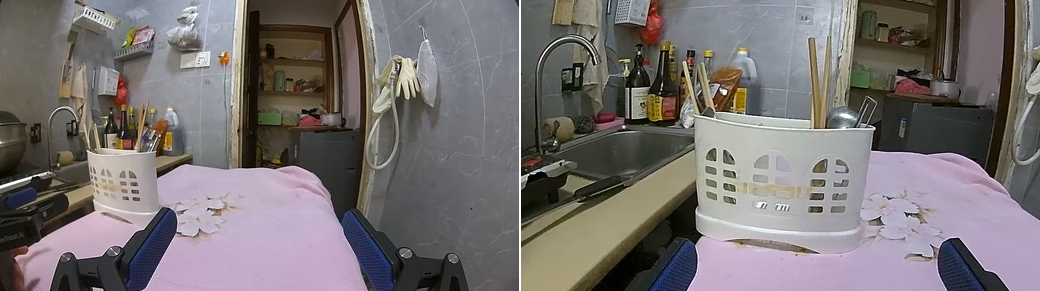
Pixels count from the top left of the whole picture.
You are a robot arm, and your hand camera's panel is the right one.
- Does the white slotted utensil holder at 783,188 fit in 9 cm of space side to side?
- No
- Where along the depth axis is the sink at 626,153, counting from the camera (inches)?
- Along the camera's viewing axis, the sink at 626,153 is 28.3 in out.
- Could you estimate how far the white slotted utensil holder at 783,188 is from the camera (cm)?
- The camera sees the white slotted utensil holder at 783,188 at a depth of 26.7 cm.
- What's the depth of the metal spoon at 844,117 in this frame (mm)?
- The metal spoon at 844,117 appears at a camera distance of 309 mm.
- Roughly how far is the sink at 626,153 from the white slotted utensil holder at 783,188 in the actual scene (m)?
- The actual distance between the sink at 626,153 and the white slotted utensil holder at 783,188 is close to 0.694 m.
